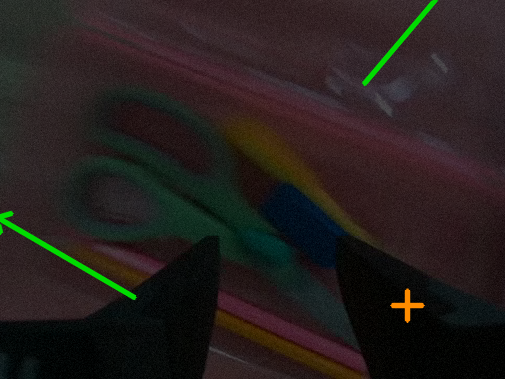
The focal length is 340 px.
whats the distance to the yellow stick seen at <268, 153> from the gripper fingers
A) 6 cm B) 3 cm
A) 6 cm

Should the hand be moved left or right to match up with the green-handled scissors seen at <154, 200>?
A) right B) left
B) left

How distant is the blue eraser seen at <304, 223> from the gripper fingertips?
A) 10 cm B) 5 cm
B) 5 cm

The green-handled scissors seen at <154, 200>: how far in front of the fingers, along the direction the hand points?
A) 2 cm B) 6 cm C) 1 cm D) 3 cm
B) 6 cm

